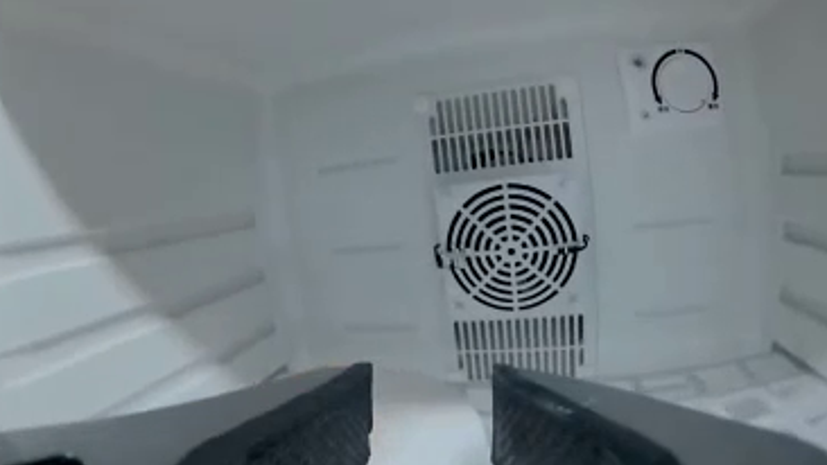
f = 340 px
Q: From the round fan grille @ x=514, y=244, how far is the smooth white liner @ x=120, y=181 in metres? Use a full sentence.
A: The Euclidean distance from the round fan grille to the smooth white liner measures 0.220 meters.
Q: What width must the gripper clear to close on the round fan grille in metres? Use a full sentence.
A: The span of the round fan grille from edge to edge is 0.084 meters.
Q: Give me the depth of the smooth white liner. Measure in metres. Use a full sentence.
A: In this image, the depth of the smooth white liner is roughly 0.133 meters.
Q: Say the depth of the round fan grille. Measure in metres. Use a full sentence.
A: In camera coordinates, the round fan grille has a depth of 0.207 meters.
